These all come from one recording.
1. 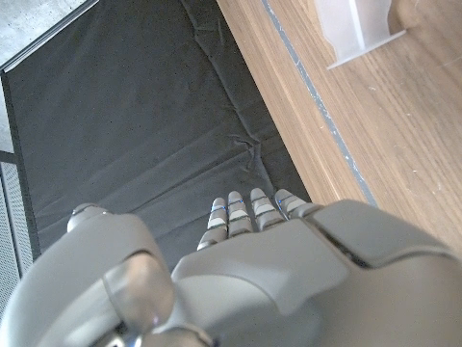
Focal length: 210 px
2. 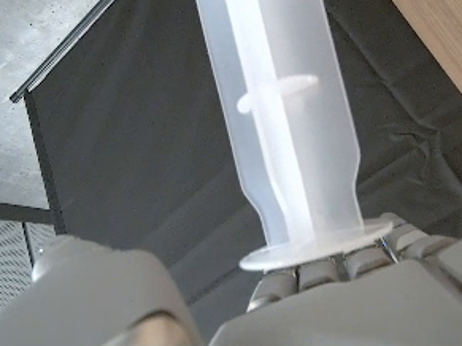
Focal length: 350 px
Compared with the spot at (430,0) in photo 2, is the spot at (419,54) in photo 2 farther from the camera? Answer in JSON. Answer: {"result": true}
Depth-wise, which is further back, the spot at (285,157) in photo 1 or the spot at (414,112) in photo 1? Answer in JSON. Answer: {"result": "spot at (285,157) in photo 1"}
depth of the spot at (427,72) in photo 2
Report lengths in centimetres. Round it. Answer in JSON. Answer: {"result_cm": 55}
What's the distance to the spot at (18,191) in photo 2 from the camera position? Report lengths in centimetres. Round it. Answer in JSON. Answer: {"result_cm": 164}
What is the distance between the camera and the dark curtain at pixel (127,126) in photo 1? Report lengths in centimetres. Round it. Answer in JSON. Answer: {"result_cm": 67}
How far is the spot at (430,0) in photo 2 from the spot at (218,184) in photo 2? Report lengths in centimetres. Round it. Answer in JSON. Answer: {"result_cm": 45}
